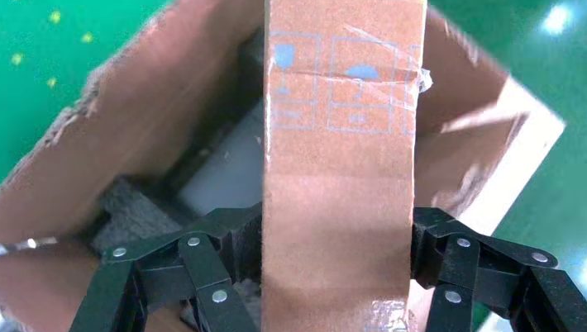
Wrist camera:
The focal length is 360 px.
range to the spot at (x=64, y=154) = 31.7 cm.
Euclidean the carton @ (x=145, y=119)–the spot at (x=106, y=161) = 6.0 cm.
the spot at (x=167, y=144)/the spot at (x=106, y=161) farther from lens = The spot at (x=167, y=144).
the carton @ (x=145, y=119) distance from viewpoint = 39.3 cm.
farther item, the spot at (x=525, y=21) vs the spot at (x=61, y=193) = The spot at (x=525, y=21).
